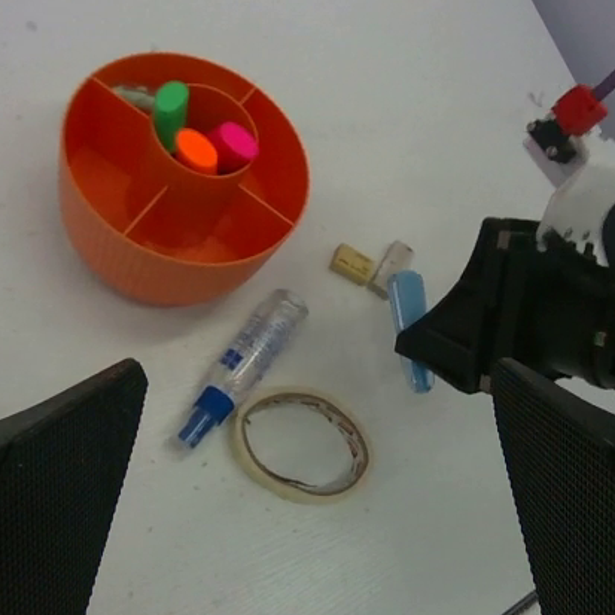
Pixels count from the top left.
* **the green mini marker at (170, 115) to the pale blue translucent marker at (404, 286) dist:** 18.7 centimetres.
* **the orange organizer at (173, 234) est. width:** 15.0 centimetres.
